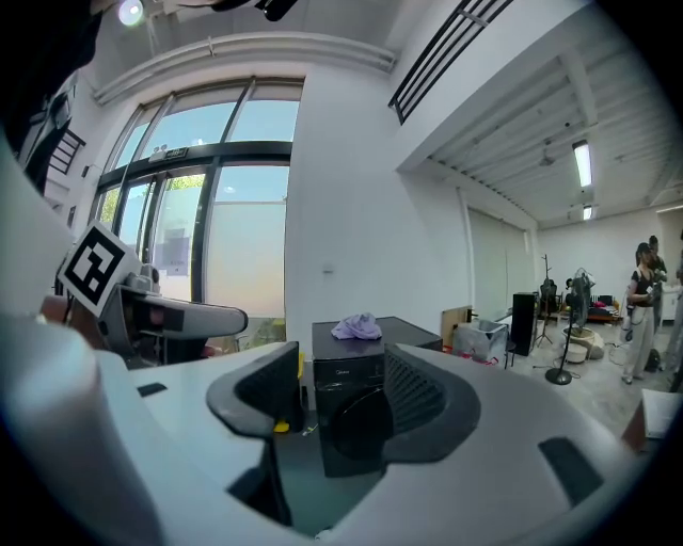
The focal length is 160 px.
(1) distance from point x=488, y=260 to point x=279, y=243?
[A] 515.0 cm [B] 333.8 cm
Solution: B
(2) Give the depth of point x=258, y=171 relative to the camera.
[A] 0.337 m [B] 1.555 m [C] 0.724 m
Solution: B
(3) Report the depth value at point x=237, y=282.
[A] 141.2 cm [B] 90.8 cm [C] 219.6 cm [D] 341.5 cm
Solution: A
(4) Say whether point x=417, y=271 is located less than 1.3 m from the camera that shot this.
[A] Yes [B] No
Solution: B
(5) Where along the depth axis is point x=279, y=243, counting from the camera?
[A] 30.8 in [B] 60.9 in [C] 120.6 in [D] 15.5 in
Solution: B
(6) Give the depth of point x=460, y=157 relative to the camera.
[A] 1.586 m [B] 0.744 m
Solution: A
